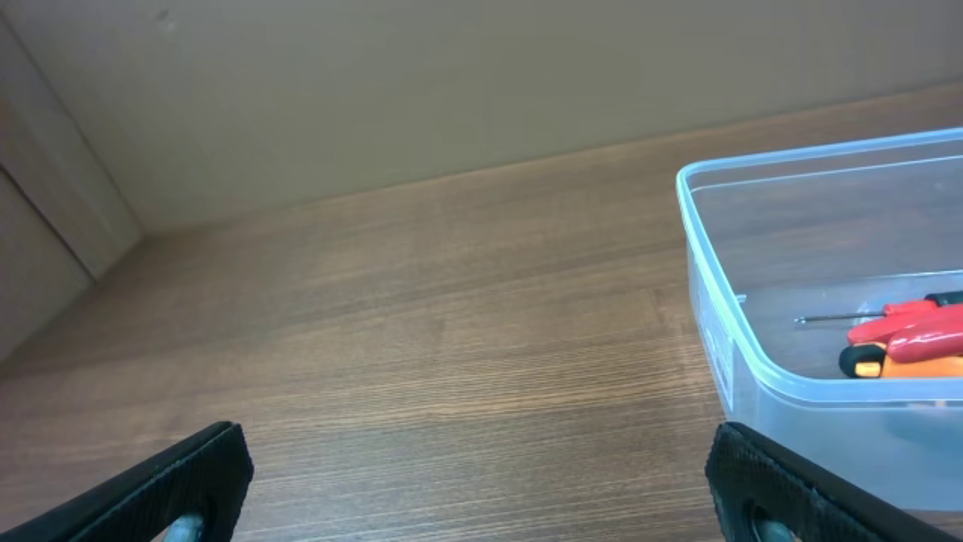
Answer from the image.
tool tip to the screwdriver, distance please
331 mm
